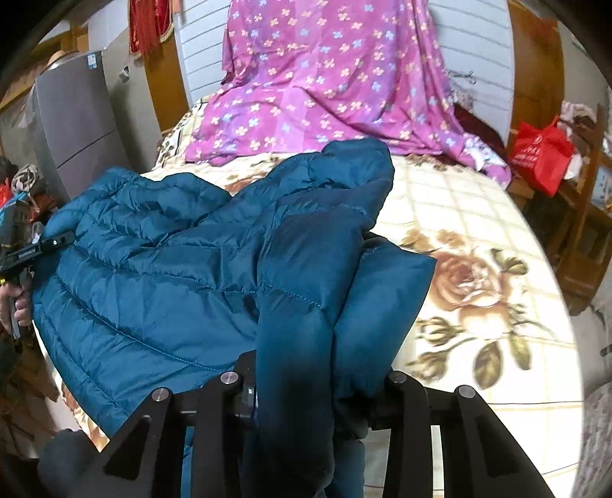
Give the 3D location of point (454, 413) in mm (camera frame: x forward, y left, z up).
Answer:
(56, -47, -46)

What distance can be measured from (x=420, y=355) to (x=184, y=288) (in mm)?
252

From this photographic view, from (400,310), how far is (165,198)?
1.061ft

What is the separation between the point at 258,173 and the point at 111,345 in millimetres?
574

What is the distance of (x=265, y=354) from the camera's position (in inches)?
2.97

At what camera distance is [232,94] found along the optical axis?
0.75 metres

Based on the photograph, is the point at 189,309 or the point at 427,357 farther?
the point at 427,357

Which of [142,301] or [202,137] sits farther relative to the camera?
[202,137]

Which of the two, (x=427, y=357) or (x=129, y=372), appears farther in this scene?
(x=427, y=357)

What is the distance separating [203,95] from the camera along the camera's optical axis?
3.292 feet

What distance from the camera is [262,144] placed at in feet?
2.52

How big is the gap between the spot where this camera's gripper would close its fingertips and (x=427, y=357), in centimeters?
17.0

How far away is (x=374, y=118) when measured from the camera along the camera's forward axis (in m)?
0.76

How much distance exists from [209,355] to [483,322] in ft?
1.04

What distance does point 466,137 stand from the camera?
62.7cm

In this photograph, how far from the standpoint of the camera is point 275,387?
0.07 m

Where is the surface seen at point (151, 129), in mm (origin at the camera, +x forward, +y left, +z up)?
(1231, 1177, 1065)

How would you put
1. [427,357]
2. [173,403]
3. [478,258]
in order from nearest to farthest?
[173,403], [427,357], [478,258]

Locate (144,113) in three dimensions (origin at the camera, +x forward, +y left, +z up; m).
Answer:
(1.131, 1.226, 1.180)

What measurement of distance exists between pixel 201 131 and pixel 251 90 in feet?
0.89

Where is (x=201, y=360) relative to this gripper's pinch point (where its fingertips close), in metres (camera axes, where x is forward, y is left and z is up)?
(0.040, 0.088, -0.035)

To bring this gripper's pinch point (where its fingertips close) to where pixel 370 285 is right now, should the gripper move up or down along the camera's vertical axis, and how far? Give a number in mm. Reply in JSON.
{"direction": "up", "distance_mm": 32}

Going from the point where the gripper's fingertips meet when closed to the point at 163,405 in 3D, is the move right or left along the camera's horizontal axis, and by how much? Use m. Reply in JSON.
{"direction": "left", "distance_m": 0.047}

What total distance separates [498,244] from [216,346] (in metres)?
0.47

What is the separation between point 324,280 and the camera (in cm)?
8.1

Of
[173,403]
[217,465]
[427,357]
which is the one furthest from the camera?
[427,357]

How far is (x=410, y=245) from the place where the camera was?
0.35m
